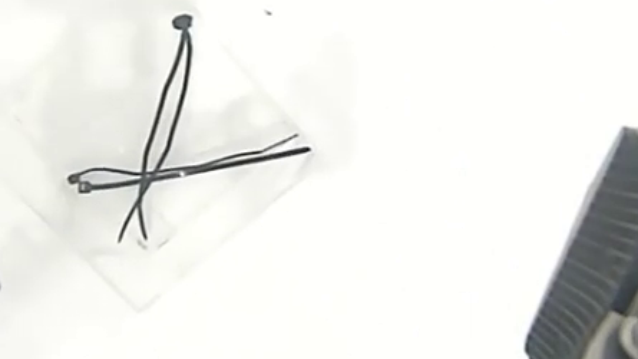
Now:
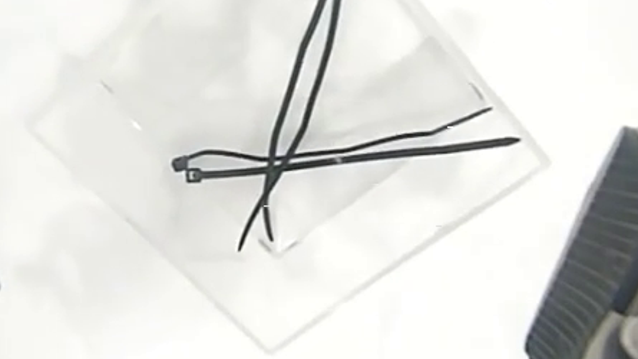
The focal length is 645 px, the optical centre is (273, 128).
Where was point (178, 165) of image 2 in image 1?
[72, 180]
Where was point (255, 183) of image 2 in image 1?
[131, 192]
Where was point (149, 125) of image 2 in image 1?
[50, 149]
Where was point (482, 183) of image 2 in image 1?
[299, 190]
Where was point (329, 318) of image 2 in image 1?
[191, 304]
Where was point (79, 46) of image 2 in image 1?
out of view
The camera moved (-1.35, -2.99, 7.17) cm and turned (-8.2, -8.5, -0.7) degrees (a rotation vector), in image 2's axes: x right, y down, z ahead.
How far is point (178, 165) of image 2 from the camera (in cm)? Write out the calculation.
Match in image 1: (72, 180)
Lens distortion: small
With the camera's turn undone = (72, 180) rotated by (8.2, 8.5, 0.7) degrees = (173, 85)
Parallax in y = 85 − 165 = -80 px
Pixels from centre = 85 − 128 = -43 px
Depth = (focal length × move down − pixels from centre × move ahead) ÷ parallax = (645 × (-2.99) − (-43) × 7.17) ÷ (-80) = (-1928.55 − (-308.31)) ÷ (-80) = -1620.24 ÷ (-80) = 20.3 cm
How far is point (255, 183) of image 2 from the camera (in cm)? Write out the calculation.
Match in image 1: (131, 192)
Lens distortion: small
With the camera's turn undone = (131, 192) rotated by (8.2, 8.5, 0.7) degrees = (229, 98)
Parallax in y = 98 − 183 = -85 px
Pixels from centre = 98 − 128 = -30 px
Depth = (focal length × move down − pixels from centre × move ahead) ÷ parallax = (645 × (-2.99) − (-30) × 7.17) ÷ (-85) = (-1928.55 − (-215.1)) ÷ (-85) = -1713.45 ÷ (-85) = 20.2 cm
